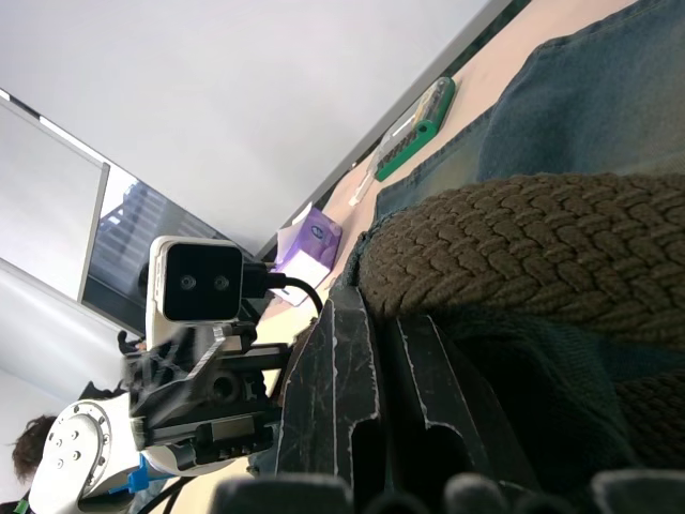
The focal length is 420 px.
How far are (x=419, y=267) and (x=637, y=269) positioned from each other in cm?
3.3

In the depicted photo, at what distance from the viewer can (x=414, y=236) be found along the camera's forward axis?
0.268 ft

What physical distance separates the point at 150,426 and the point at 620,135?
0.869ft

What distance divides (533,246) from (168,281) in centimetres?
18.3

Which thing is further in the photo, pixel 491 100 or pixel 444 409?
pixel 491 100

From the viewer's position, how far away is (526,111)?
282mm

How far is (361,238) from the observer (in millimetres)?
100

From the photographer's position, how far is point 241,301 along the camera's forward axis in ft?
0.74

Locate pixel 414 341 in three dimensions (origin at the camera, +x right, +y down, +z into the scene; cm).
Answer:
(1.2, 1.4, 6.9)

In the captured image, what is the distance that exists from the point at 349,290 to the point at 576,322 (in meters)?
0.04

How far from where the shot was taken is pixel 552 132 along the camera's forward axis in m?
0.26

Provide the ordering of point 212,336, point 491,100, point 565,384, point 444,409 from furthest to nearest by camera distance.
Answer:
point 491,100 → point 212,336 → point 565,384 → point 444,409

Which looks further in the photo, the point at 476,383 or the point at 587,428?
the point at 587,428

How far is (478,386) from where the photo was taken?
0.208 ft

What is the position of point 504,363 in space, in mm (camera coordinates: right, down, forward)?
(33, 22, 86)

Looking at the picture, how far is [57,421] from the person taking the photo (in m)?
0.25

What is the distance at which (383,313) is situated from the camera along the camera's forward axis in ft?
0.25

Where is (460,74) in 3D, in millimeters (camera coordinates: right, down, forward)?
(167, -256, 591)

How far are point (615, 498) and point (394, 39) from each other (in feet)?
2.62

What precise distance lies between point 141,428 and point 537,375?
0.495ft

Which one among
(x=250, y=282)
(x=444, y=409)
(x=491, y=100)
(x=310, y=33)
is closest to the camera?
(x=444, y=409)

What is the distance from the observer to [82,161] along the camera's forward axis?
147.0 cm

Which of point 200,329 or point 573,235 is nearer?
point 573,235
